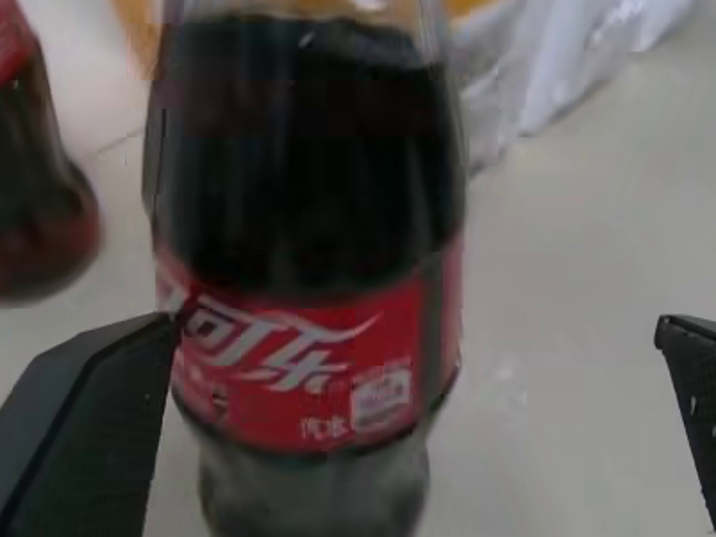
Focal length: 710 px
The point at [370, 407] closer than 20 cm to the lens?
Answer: Yes
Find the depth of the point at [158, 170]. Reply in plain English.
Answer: Along the camera's viewing axis, the point at [158, 170] is 10.9 cm out.
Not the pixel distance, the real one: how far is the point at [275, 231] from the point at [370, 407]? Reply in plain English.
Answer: Measured in 3D, the distance from the point at [275, 231] to the point at [370, 407] is 3.6 cm.
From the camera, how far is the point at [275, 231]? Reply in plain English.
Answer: The point at [275, 231] sits 9.8 cm from the camera.
